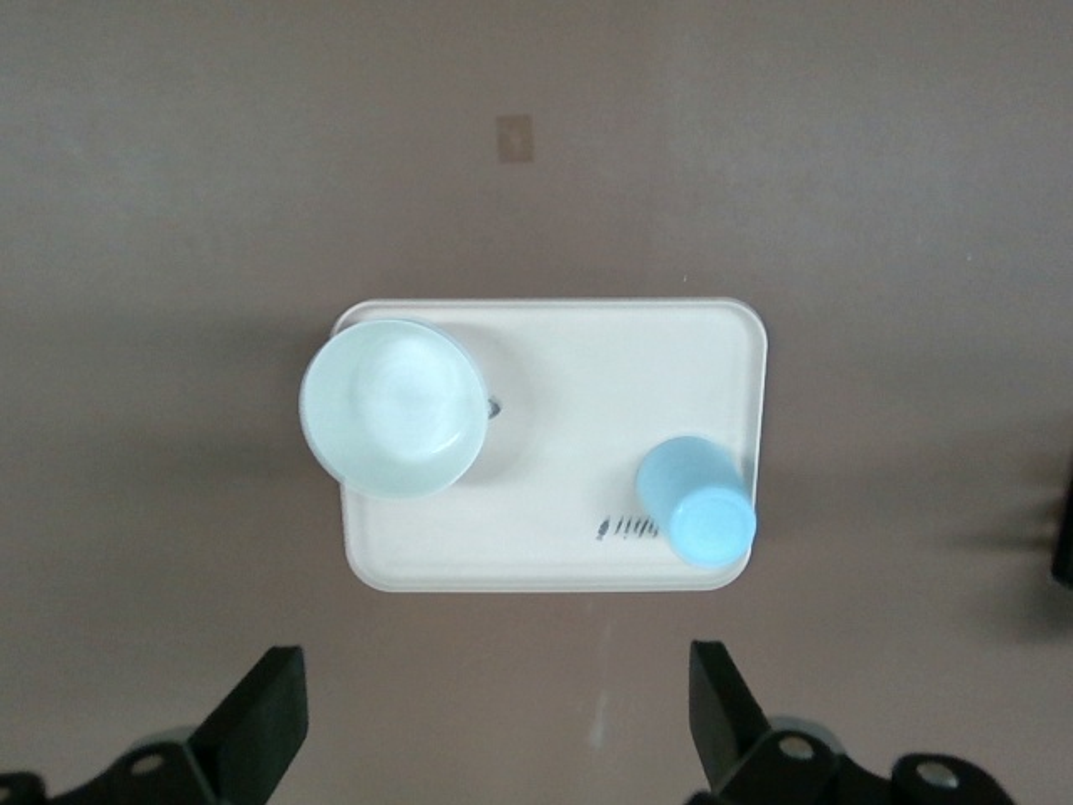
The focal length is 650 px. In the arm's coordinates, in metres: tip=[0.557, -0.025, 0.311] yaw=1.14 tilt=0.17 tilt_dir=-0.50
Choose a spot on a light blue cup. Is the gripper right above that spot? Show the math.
Light blue cup: at (691, 487)
Spot straight below the gripper: (531, 386)
Offset right in the picture ≈ 0.102 m
Offset up in the picture ≈ -0.051 m
Picture right, in the arm's axes = (cos(yaw), sin(yaw)) = (cos(1.14), sin(1.14)) = (0.418, 0.909)
Picture up, in the arm's axes = (-sin(yaw), cos(yaw)) = (-0.909, 0.418)
Move = offset right × picture right + offset up × picture up = 0.102 × (0.418, 0.909) + (-0.051) × (-0.909, 0.418) = (0.089, 0.071) m
Goal = tip + move = (0.557, -0.025) + (0.089, 0.071) = (0.646, 0.046) m
Distance to move = √(0.089² + 0.071²) = 0.114 m
Lined up (within 0.02 m)? 0.114 ≥ 0.02, so no
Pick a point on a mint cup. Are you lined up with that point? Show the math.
Mint cup: at (393, 398)
Spot straight below the gripper: (531, 386)
Offset right in the picture ≈ -0.096 m
Offset up in the picture ≈ -0.002 m
Picture right, in the arm's axes = (cos(yaw), sin(yaw)) = (cos(1.14), sin(1.14)) = (0.418, 0.909)
Picture up, in the arm's axes = (-sin(yaw), cos(yaw)) = (-0.909, 0.418)
Move = offset right × picture right + offset up × picture up = -0.096 × (0.418, 0.909) + (-0.002) × (-0.909, 0.418) = (-0.038, -0.088) m
Goal = tip + move = (0.557, -0.025) + (-0.038, -0.088) = (0.519, -0.113) m
Distance to move = √((-0.038)² + (-0.088)²) = 0.096 m
Lined up (within 0.02 m)? 0.096 ≥ 0.02, so no
